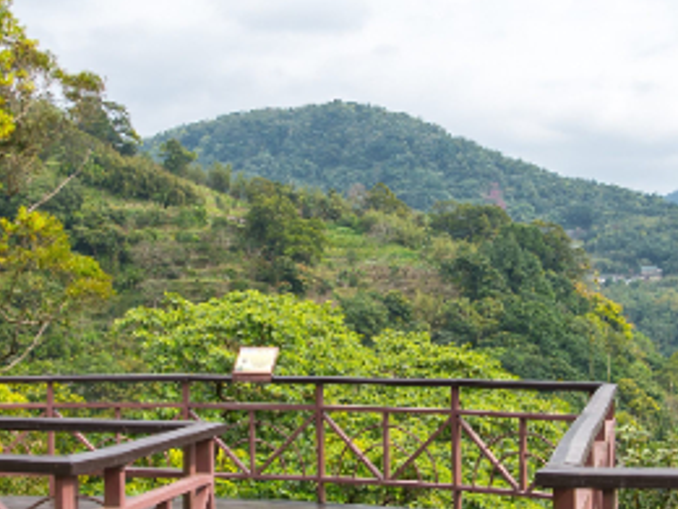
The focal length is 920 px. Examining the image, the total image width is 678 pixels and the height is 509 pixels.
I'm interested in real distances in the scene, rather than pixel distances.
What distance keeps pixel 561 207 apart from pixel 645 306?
17419 mm

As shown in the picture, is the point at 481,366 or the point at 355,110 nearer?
the point at 481,366

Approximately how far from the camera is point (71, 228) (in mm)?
29322

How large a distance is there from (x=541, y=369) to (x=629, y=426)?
13633 millimetres

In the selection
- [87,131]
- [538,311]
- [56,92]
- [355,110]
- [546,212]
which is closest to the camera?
[56,92]

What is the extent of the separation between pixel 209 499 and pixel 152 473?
30 cm

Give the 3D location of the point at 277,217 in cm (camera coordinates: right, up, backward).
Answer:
(-202, 120, -3077)

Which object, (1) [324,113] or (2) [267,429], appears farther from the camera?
(1) [324,113]

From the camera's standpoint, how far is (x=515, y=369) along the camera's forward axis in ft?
70.1

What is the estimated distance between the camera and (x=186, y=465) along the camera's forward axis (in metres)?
4.05

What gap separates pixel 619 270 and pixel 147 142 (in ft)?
104

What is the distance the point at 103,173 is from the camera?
34529mm

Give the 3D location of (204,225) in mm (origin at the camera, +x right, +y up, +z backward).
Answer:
(-4843, 1027, -33541)

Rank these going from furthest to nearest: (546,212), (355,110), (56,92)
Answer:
(355,110)
(546,212)
(56,92)

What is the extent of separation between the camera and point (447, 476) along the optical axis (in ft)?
38.8

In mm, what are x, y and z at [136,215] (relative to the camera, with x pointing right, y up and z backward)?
(-7159, 1378, -32973)

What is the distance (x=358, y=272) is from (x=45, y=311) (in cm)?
1491

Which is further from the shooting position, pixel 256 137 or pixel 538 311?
pixel 256 137

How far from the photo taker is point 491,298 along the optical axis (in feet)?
84.1

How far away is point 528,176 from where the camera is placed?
54.2 meters

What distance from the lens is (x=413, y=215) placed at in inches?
1622

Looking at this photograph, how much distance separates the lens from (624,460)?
755 centimetres

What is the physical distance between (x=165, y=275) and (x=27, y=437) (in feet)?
59.2
